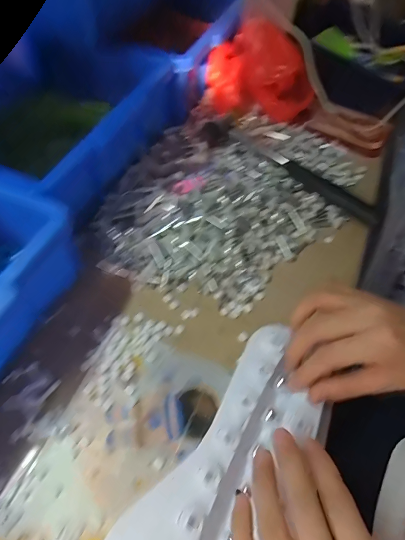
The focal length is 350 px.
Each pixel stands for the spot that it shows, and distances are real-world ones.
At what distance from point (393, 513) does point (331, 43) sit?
0.62 meters

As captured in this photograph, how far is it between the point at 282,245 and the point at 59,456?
28.3 centimetres

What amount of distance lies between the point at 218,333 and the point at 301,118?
353 millimetres

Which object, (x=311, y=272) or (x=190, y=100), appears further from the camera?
(x=190, y=100)

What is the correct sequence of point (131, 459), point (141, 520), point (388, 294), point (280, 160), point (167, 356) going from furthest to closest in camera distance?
point (388, 294) > point (280, 160) > point (167, 356) > point (131, 459) > point (141, 520)

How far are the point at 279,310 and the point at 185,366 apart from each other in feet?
0.35

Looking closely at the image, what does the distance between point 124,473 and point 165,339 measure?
109 mm

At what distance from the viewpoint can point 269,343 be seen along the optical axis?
29.2 centimetres

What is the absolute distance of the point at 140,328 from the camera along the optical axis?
1.084 feet

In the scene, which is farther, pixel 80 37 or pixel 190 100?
pixel 190 100

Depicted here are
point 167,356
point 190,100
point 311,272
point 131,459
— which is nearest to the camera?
point 131,459

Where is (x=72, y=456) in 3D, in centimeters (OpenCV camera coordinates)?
(-9.9, 14.3, 27.2)

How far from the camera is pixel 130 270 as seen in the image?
35.6 centimetres

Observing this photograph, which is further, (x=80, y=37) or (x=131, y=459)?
(x=80, y=37)

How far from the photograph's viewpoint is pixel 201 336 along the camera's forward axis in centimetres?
33.1

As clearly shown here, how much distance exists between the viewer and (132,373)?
30.6cm

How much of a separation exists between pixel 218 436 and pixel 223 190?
0.25 m

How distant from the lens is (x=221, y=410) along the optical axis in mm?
265

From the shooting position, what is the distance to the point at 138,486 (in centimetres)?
26.2

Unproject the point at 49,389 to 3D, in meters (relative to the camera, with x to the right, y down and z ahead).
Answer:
(-0.127, 0.099, 0.295)

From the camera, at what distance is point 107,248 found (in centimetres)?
35.9

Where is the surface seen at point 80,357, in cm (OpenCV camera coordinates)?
(-10.8, 7.7, 31.2)

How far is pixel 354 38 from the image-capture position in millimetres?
500
